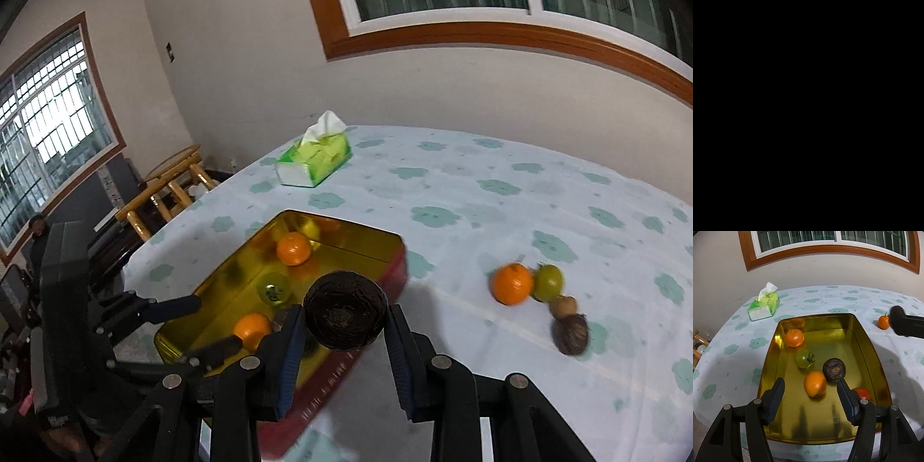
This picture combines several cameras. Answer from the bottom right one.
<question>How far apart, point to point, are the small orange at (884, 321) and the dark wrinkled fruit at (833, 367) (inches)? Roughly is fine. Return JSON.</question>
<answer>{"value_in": 8}</answer>
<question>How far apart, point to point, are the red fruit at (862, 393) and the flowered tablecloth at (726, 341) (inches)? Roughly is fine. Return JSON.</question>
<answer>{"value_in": 17}</answer>
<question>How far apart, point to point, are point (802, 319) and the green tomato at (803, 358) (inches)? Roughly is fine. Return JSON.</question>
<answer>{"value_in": 4}</answer>
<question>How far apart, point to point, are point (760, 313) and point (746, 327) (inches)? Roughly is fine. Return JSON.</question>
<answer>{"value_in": 3}</answer>
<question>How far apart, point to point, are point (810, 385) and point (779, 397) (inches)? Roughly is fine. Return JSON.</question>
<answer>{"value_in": 3}</answer>
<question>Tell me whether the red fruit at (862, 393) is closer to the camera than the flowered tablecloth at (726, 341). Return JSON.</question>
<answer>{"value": true}</answer>
